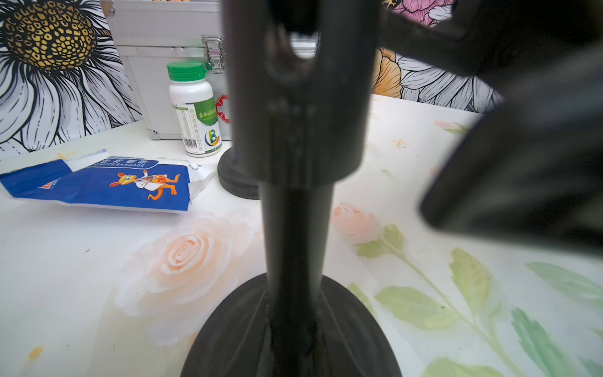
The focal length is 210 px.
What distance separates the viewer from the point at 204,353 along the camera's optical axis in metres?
0.119

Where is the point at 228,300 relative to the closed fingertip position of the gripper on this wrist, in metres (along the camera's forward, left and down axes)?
(0.046, 0.045, 0.023)

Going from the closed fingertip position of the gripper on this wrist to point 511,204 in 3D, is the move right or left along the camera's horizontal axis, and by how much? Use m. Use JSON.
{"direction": "right", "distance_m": 0.040}

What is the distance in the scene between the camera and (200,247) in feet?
0.601

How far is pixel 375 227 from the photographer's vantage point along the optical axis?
0.204m

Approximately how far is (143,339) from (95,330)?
33 mm

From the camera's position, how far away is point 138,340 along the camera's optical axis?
131 millimetres

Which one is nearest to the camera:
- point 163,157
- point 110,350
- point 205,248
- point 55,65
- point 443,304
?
point 110,350

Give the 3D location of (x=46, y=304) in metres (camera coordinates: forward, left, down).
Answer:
(0.147, 0.173, 0.080)

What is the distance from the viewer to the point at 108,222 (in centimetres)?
20.3

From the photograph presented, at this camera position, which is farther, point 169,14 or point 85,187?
point 169,14

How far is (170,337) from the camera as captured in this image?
0.432 ft

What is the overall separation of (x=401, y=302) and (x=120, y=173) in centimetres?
26.1

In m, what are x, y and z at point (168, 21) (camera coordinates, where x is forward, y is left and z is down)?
(0.253, 0.151, -0.180)

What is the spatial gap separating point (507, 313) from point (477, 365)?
0.159 ft

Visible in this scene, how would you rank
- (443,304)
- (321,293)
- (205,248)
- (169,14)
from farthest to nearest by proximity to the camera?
(169,14), (205,248), (443,304), (321,293)

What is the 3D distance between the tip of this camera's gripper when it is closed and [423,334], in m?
0.099

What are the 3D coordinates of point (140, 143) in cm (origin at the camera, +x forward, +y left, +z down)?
(33.4, 24.4, -5.8)

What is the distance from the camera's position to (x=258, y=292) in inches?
5.60

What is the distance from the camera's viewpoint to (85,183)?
0.192m

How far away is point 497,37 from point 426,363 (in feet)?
0.517

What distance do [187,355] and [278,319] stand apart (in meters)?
0.097

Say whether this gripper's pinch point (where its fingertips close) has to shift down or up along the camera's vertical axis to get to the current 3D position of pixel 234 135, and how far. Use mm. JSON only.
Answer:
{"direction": "up", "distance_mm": 61}

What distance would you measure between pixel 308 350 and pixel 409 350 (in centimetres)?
9.4

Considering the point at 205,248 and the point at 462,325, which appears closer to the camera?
the point at 462,325

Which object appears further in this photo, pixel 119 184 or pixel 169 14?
pixel 169 14

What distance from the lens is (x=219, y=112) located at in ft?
1.033
